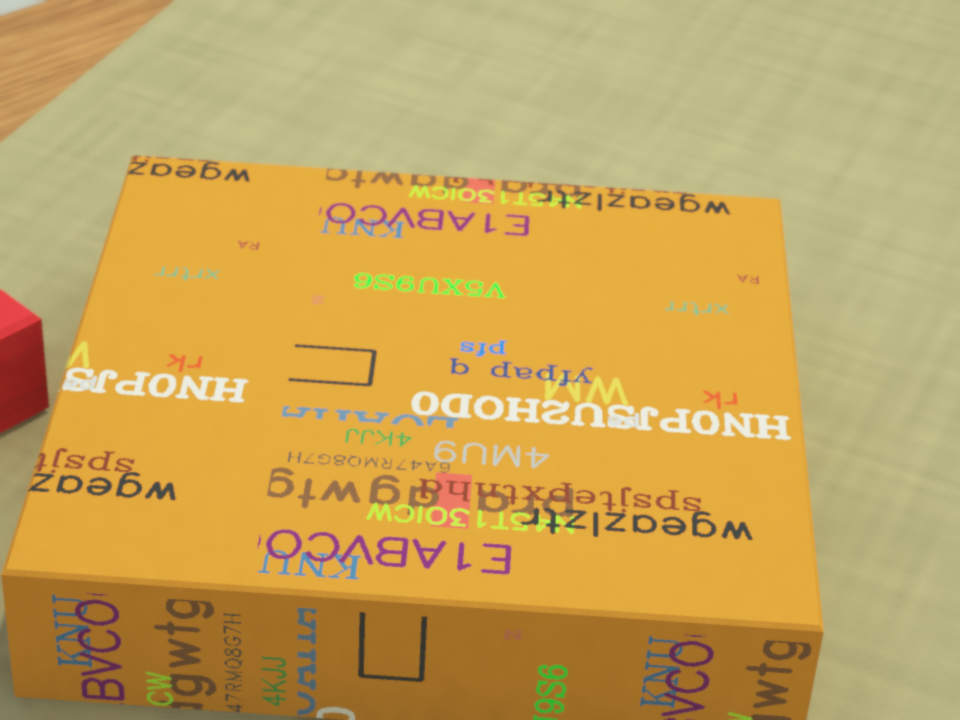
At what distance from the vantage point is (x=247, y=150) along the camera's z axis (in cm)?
56.9

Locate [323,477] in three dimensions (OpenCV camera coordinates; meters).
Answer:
(-0.029, 0.022, 0.423)

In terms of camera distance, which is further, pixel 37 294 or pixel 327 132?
pixel 327 132

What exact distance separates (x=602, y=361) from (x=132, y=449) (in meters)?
0.095

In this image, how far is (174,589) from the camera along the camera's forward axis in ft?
1.312

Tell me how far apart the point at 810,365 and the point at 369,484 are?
131 mm

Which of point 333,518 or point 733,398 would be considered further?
point 733,398

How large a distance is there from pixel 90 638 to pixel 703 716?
0.112 m

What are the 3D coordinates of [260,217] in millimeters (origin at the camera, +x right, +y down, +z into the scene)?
(-47, -31, 489)

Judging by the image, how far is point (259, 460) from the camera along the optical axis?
0.426 metres

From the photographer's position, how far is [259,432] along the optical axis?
43.2 cm

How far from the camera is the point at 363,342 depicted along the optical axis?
456 mm

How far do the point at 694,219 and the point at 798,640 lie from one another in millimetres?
126

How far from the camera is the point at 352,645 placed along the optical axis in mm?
406

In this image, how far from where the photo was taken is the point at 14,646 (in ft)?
1.347

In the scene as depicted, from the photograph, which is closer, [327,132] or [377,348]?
[377,348]

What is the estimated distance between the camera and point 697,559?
410mm
